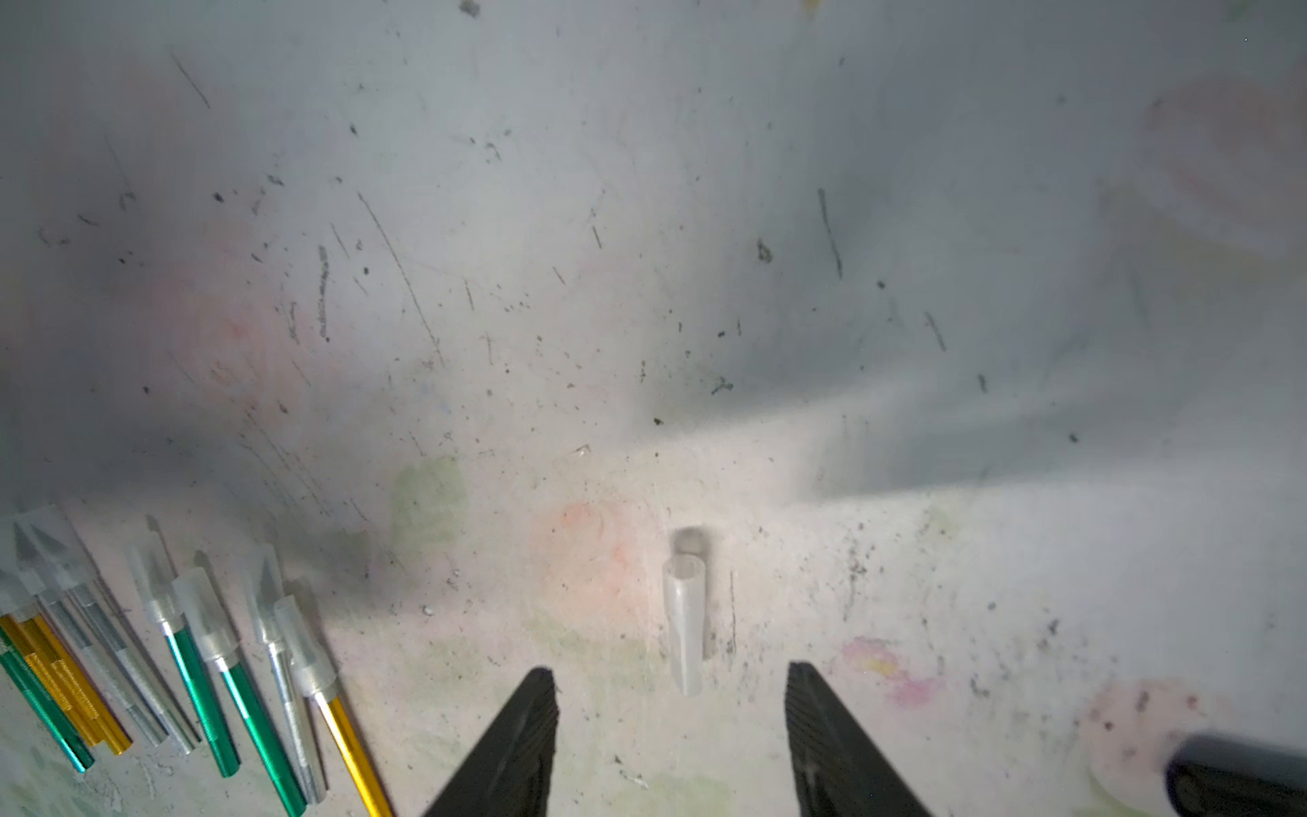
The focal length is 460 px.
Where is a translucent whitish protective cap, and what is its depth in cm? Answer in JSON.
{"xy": [310, 665], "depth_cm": 20.1}
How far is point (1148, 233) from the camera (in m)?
0.09
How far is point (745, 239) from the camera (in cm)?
11.1
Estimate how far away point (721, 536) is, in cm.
13.5
